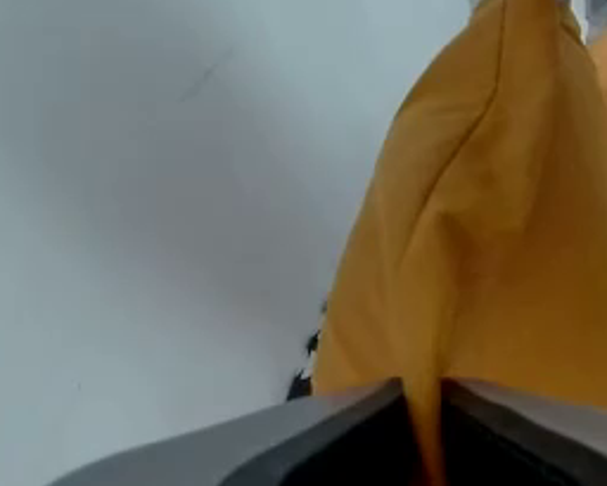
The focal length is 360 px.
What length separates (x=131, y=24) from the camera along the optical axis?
0.334 m

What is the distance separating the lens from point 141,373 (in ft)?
1.322

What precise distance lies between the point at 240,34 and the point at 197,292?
32.8 centimetres

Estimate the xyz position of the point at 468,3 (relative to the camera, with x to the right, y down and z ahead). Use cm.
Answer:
(56.9, -90.9, 105.6)

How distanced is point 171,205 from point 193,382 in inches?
8.69

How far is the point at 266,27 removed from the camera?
0.457 meters

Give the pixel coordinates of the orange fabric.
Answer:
(494, 202)

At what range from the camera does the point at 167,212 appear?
16.04 inches

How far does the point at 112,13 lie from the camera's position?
318 mm

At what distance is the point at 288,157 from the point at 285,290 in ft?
0.662

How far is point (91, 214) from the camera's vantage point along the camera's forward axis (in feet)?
1.142

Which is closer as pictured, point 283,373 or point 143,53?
point 143,53

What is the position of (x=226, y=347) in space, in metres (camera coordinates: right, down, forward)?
(-0.106, 0.139, 0.490)

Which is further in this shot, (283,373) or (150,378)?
(283,373)

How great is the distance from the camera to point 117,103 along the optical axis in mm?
346

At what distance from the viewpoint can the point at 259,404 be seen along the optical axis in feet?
1.786

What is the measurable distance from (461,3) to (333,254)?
3.406 ft
